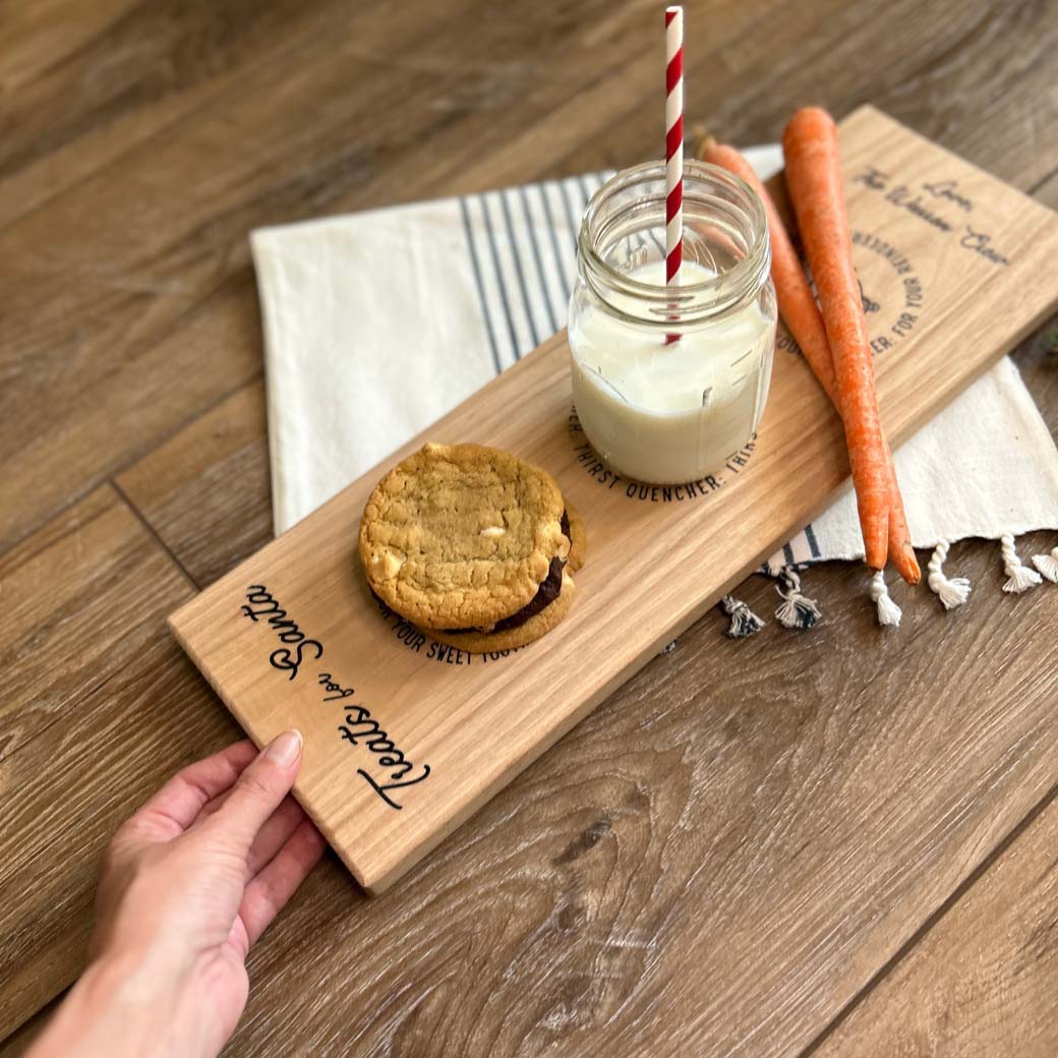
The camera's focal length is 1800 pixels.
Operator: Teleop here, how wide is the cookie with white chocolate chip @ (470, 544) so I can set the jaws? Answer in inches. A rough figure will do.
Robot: About 3 inches, judging by the image.
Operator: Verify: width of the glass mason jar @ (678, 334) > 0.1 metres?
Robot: No.
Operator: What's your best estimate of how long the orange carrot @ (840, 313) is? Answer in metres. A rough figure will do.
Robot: About 0.19 metres, I think.
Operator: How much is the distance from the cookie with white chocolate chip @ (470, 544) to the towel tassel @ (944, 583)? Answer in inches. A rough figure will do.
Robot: approx 7 inches
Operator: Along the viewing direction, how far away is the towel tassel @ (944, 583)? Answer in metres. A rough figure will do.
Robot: Close to 0.71 metres.
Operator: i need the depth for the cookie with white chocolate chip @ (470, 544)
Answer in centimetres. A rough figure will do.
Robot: Looks like 67 centimetres.
